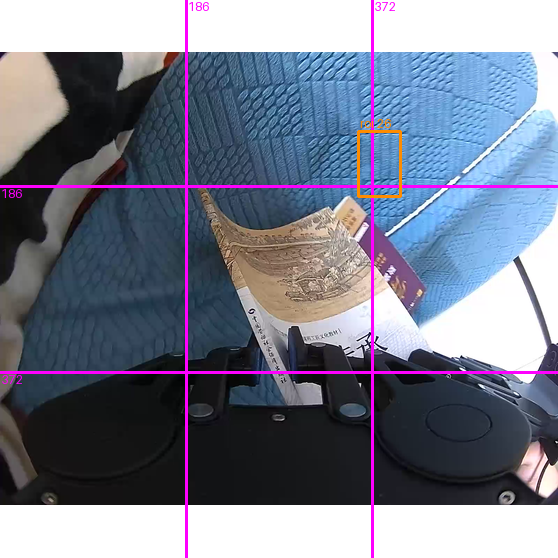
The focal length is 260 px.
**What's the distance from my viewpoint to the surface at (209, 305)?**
25.9 cm

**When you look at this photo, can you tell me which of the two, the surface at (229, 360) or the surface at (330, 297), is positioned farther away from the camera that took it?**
The surface at (330, 297)

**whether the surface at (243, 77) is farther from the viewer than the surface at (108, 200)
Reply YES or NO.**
NO

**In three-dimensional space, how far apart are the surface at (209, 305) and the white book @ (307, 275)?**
11.4 cm

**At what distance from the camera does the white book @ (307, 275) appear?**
19.6 cm

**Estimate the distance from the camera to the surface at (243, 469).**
4.2 cm

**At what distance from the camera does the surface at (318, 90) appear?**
21.2 cm

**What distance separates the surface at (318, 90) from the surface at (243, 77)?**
7.4 cm

